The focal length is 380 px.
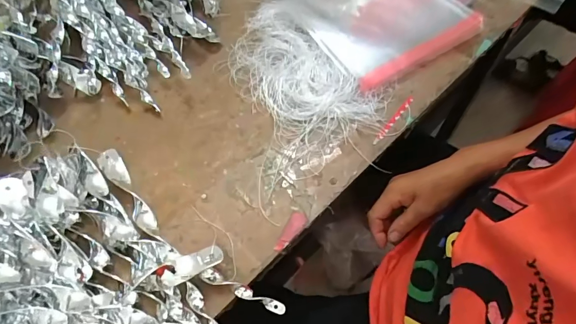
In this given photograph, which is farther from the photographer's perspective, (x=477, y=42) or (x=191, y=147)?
(x=477, y=42)

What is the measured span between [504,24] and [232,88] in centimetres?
43.7

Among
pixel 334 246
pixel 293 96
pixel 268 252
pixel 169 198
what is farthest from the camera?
pixel 334 246

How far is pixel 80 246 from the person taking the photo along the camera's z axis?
1.262 feet

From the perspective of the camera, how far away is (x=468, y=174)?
1.369 feet

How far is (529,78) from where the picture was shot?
5.210 ft

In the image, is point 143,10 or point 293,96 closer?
point 293,96

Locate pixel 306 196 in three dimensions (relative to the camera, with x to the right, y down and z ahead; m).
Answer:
(0.021, 0.039, 0.429)

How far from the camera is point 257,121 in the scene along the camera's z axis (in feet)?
1.62

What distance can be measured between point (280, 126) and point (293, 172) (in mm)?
71

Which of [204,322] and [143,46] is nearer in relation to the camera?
[204,322]

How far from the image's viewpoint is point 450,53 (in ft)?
1.79

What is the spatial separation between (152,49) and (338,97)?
26.6 cm

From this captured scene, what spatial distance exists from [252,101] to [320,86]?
0.09m

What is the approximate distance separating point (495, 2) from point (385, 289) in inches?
19.39

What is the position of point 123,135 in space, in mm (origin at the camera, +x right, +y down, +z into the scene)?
(-207, -33, 476)

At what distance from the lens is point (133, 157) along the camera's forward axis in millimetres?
457

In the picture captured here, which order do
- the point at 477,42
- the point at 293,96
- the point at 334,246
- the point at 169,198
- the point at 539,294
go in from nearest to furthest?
the point at 539,294 → the point at 169,198 → the point at 293,96 → the point at 477,42 → the point at 334,246

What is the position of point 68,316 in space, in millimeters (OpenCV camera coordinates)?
(-176, 123, 304)

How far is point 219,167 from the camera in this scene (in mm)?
454

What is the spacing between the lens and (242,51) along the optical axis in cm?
56.6

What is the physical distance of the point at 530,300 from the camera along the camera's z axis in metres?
0.25

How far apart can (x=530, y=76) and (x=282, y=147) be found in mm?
1552
